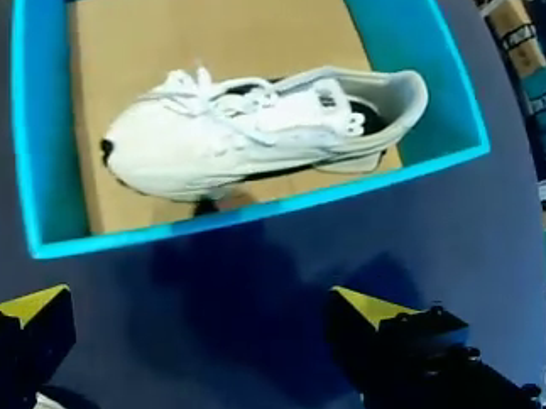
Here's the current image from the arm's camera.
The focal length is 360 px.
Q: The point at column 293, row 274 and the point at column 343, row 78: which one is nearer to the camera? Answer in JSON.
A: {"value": "point at column 343, row 78"}
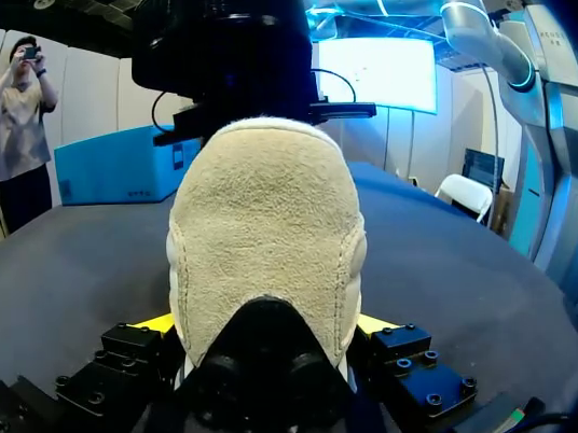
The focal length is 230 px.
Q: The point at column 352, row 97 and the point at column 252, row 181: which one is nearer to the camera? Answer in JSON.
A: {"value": "point at column 252, row 181"}
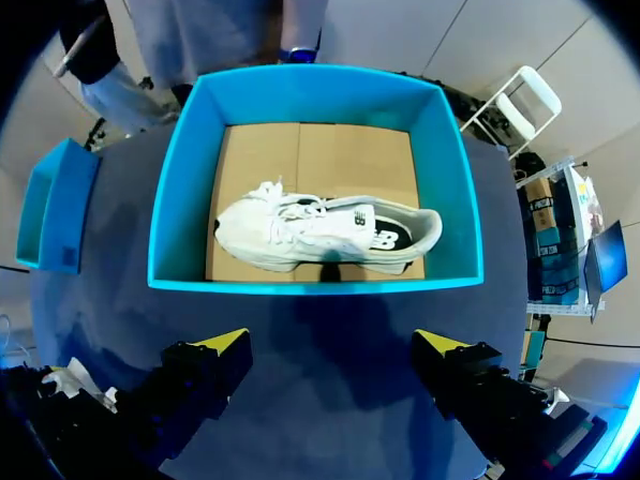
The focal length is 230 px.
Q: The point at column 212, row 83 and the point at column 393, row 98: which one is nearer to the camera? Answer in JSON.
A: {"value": "point at column 212, row 83"}
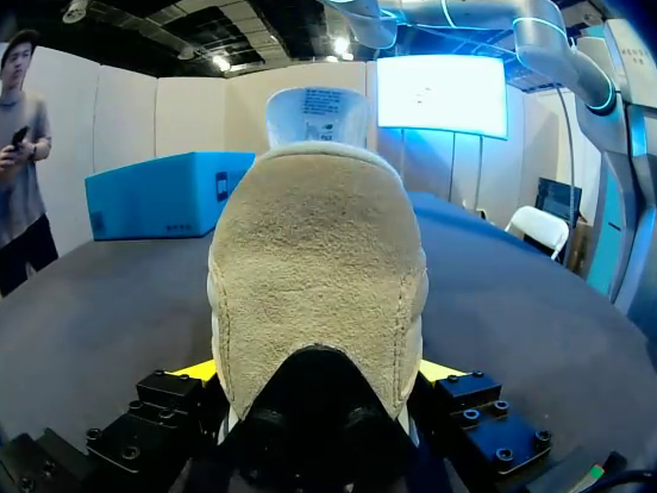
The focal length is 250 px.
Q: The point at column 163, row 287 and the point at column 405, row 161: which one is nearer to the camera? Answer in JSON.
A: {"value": "point at column 163, row 287"}
